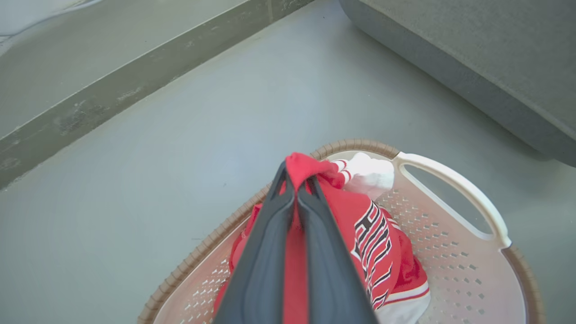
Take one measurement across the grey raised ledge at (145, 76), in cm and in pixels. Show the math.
Physical size ≈ 6.7 cm
Opposite edges: (135, 59), (155, 91)
Size in the image = √((155 - 135)² + (91 - 59)²) = 38 px
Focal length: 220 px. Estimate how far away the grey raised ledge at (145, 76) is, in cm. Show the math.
Depth = focal length × physical size / size in the image = 220 × 6.7 / 38 = 38.8 cm
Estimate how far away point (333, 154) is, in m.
0.20
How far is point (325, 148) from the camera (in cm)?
20.3
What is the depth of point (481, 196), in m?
0.17
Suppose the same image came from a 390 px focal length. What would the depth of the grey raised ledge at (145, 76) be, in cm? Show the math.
Depth = focal length × physical size / size in the image = 390 × 6.7 / 38 = 68.8 cm
